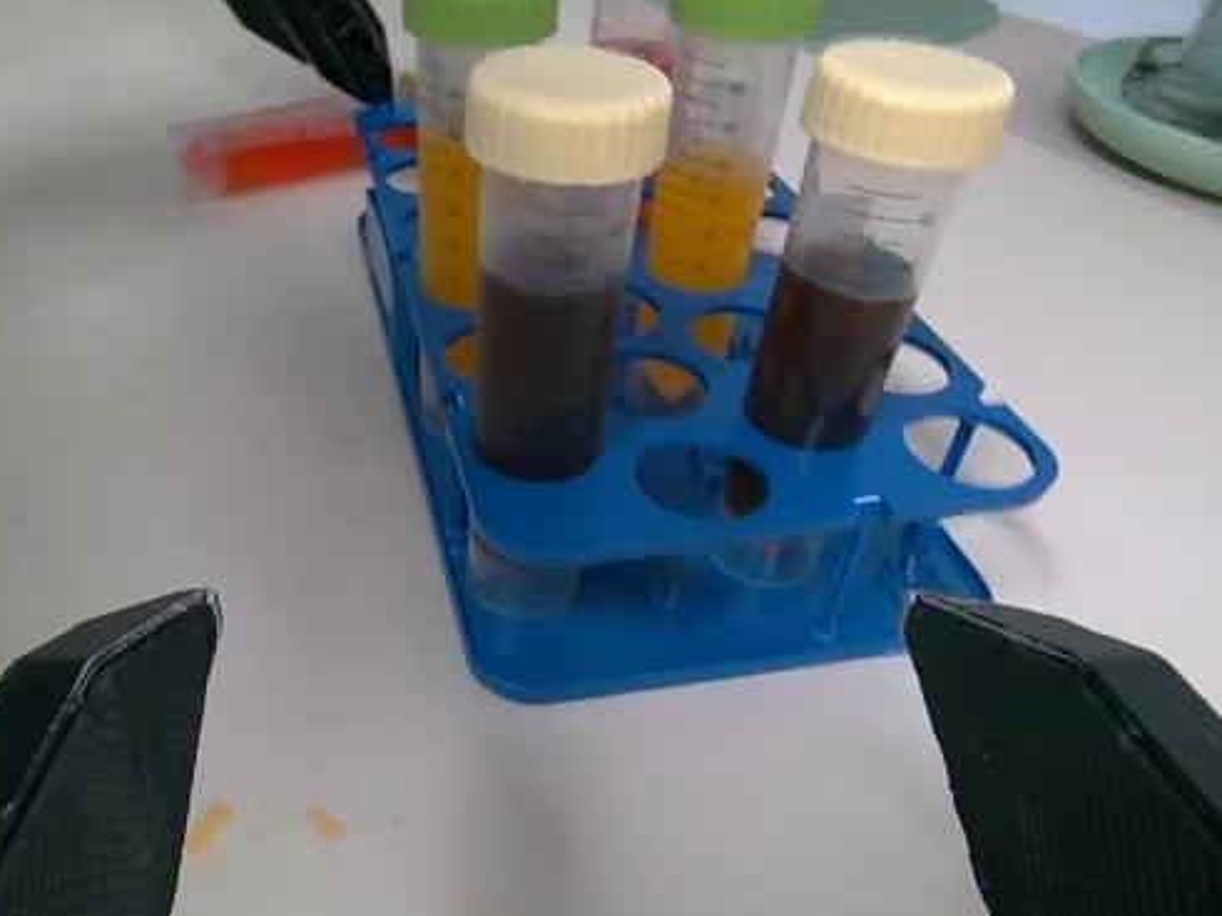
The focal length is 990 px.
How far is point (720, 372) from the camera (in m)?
0.23
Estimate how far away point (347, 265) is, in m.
0.35
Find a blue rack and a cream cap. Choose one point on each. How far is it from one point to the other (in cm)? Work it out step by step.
Blue rack: pixel (688, 588), depth ≈ 22.9 cm
Cream cap: pixel (561, 115), depth ≈ 15.1 cm
Offset across the image ≈ 8.3 cm
Depth offset = 22.9 − 15.1 = 7.8 cm
Total distance = √(offset across the image² + depth offset²) = √(8.3² + 7.8²) = 11.4 cm
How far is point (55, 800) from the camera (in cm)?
6.5
